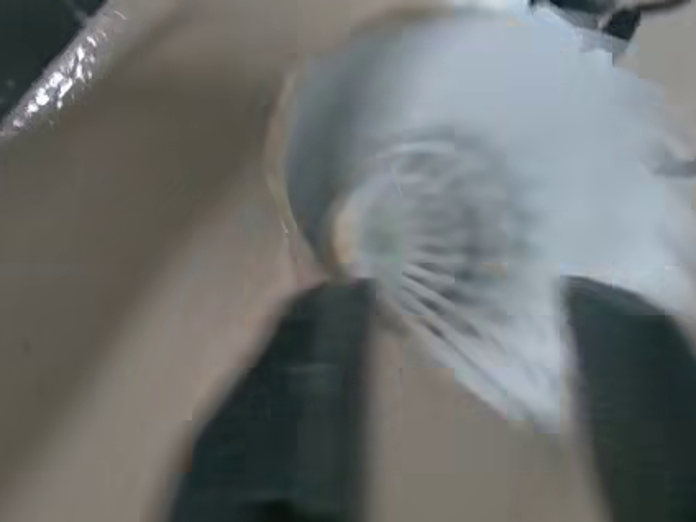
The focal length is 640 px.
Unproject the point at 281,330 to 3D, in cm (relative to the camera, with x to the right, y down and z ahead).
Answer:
(-0.8, 0.8, 8.1)

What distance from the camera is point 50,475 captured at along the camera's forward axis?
0.721ft

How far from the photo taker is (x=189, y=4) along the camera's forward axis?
0.332 meters

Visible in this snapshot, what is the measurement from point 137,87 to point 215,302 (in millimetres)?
111

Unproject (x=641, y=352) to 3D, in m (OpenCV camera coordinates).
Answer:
(0.035, 0.011, 0.073)

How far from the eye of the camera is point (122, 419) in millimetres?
234

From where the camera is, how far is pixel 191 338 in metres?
0.255

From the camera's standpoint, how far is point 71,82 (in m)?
0.294

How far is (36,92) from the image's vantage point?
0.291m

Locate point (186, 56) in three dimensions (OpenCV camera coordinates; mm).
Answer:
(-78, -100, 316)

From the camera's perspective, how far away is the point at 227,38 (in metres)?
0.329

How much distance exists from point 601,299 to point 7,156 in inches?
10.08

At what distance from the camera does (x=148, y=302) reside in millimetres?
256

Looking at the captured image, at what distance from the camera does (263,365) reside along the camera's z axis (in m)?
0.073
